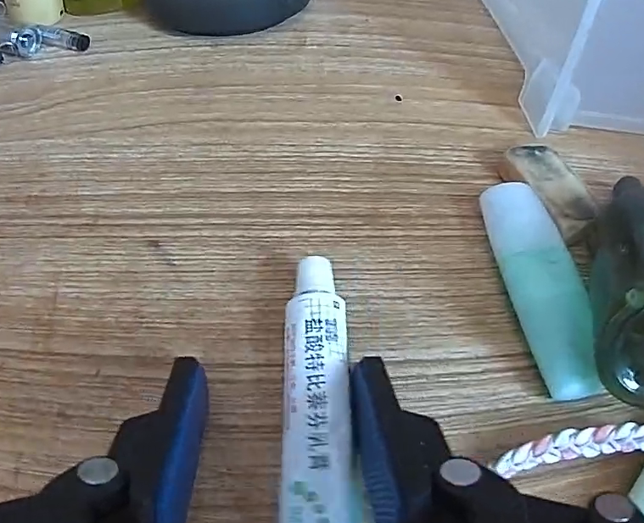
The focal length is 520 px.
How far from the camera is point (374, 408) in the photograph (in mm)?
99

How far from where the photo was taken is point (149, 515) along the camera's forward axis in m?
0.070

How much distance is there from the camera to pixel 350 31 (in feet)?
0.772

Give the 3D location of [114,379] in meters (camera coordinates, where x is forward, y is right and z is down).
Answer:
(0.128, -0.054, 0.032)

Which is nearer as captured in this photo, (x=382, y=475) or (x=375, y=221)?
(x=382, y=475)

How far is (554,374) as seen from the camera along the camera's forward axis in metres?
0.129

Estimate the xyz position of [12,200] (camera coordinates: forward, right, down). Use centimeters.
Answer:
(16.1, -11.0, -2.1)

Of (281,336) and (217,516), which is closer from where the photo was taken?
(217,516)

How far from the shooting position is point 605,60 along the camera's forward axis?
0.168 m

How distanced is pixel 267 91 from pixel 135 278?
0.098m

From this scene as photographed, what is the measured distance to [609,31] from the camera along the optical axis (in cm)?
15.6

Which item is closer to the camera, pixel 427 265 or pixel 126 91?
pixel 427 265

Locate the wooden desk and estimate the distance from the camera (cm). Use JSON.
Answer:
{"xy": [78, 221], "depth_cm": 15.8}

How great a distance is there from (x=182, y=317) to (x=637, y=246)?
123mm

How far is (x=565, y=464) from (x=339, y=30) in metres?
0.209

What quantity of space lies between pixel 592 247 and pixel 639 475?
75 millimetres

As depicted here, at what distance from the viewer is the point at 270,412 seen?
127mm

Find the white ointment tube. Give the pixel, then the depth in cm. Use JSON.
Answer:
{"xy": [317, 426], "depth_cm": 10.8}

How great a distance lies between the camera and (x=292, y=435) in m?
0.109
